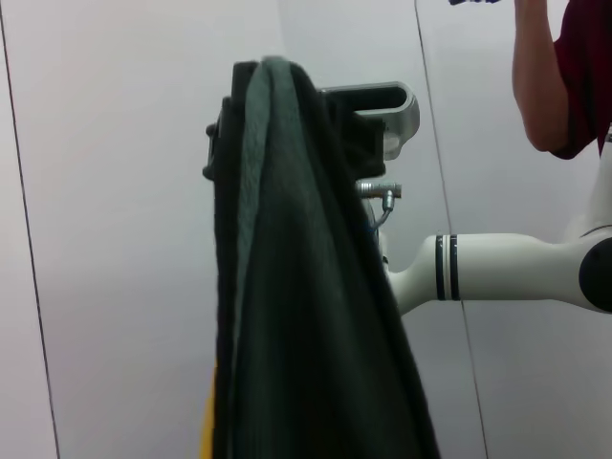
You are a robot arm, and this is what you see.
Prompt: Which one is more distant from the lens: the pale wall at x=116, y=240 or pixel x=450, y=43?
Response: pixel x=450, y=43

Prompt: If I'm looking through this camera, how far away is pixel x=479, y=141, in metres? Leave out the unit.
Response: 1.191

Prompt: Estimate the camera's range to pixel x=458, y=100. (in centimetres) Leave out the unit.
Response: 118.7

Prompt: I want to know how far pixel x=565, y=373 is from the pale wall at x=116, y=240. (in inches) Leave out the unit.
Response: 36.3

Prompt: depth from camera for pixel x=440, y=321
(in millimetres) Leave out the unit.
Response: 1141

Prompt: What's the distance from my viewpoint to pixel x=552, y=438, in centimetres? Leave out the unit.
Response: 116.3

